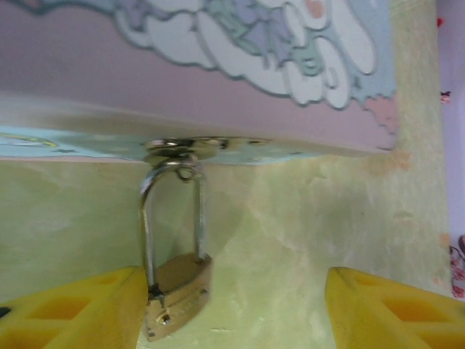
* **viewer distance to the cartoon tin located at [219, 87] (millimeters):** 54
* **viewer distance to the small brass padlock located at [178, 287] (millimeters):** 101
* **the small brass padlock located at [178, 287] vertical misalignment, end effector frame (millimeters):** down by 12
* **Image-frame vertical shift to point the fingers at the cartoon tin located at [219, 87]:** up
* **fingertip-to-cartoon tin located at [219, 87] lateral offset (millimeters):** left by 3
